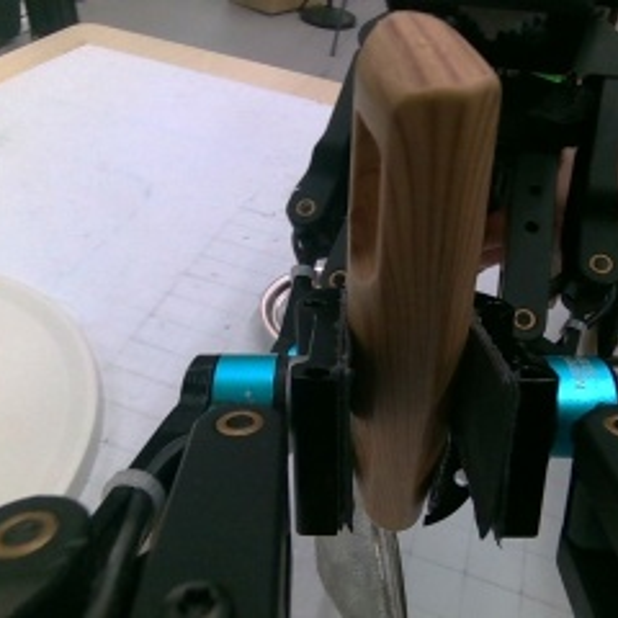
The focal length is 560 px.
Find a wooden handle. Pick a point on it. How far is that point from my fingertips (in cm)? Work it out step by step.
Where the fingertips would meet: pixel (395, 340), depth ≈ 11.2 cm
Wooden handle: pixel (426, 104), depth ≈ 6.3 cm
Ahead = object depth - fingertip depth = 6.3 - 11.2 = -4.9 cm
Right of the fingertips ≈ -0.1 cm
Down from the fingertips ≈ -3.0 cm
Distance = √(ahead² + right² + down²) = √((-4.9)² + (-0.1)² + (-3.0)²) = 5.7 cm
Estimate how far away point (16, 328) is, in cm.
27.3
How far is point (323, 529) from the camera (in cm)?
8.4
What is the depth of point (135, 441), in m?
0.249
